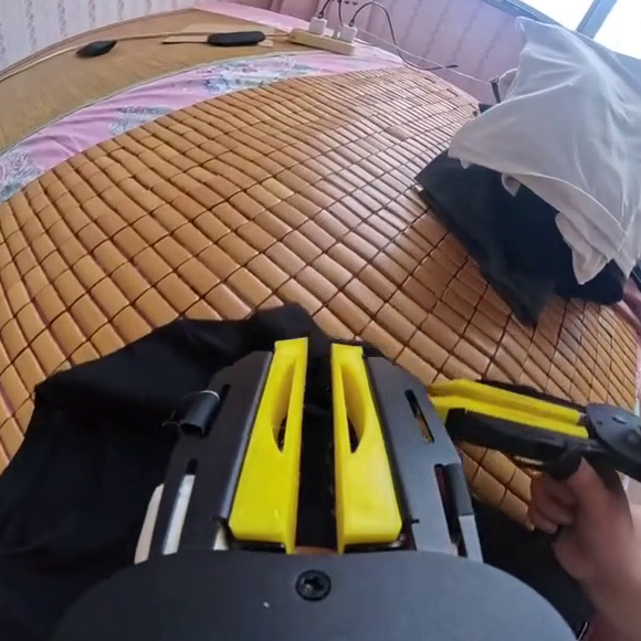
Seen from the camera, the point at [443, 370] lies at a depth of 28.8cm.
From the viewpoint of this photo, the point at [169, 538] is 5.4cm away.
When the point at [412, 230] and the point at [460, 359] are compared by camera distance, the farther is the point at [412, 230].
Given the point at [114, 406] and the point at [544, 142], the farther one from the lens is the point at [544, 142].
